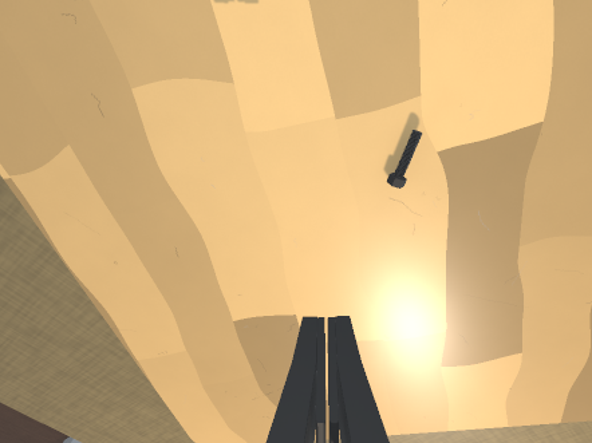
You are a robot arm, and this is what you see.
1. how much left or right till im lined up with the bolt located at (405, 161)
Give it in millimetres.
My estimate is 36 mm right.
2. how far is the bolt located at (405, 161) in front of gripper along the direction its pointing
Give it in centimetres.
Around 7.8 cm forward.
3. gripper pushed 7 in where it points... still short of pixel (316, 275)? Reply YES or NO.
NO.
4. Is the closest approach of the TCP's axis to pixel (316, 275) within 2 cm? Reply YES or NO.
NO.
